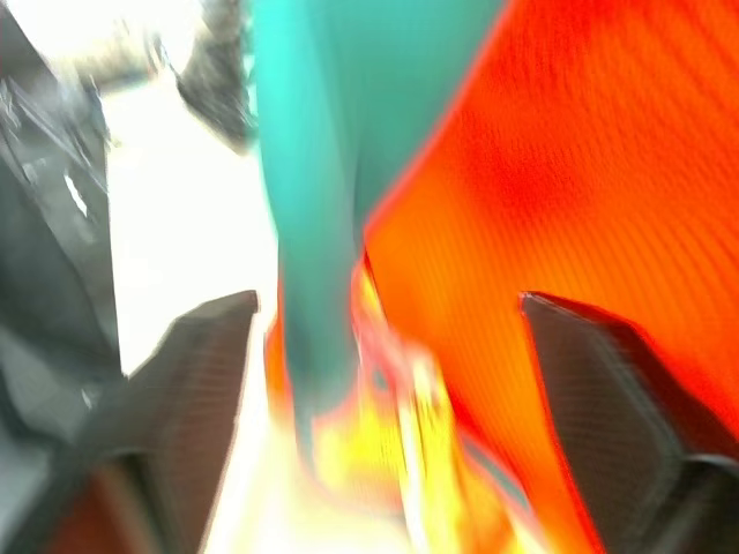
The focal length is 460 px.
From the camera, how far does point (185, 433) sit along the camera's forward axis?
0.207 feet

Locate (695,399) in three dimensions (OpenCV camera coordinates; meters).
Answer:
(0.045, 0.017, 0.061)

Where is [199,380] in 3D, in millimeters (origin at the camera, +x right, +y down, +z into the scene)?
(-25, 16, 68)

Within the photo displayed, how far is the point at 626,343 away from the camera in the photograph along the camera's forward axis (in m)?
0.071

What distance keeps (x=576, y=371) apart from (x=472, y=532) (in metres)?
0.136

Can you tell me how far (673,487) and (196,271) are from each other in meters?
0.365

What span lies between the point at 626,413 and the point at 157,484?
0.065 metres

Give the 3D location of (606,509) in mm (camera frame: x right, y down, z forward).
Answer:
(38, 36, 70)

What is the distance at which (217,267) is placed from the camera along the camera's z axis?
37.4 centimetres

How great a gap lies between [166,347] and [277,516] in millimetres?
160

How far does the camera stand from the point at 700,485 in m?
0.056

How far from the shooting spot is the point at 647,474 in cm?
6.2

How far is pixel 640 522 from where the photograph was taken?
0.208ft

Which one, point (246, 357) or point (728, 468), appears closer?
point (728, 468)

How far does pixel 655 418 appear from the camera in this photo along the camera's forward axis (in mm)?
61

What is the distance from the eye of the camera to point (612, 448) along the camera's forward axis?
68 millimetres

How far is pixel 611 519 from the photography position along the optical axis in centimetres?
6.9

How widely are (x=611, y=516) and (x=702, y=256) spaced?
71 mm
